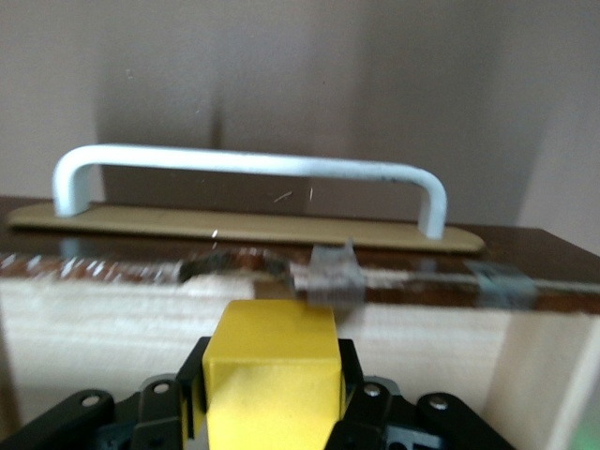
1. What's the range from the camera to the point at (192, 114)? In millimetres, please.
288 millimetres
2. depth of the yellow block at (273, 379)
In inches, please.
5.4 inches
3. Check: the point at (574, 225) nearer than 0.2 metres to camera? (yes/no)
No
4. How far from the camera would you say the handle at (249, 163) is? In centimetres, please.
15.4 centimetres
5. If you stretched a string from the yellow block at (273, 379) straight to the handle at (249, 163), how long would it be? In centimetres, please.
8.7 centimetres
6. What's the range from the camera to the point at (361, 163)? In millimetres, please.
153 millimetres
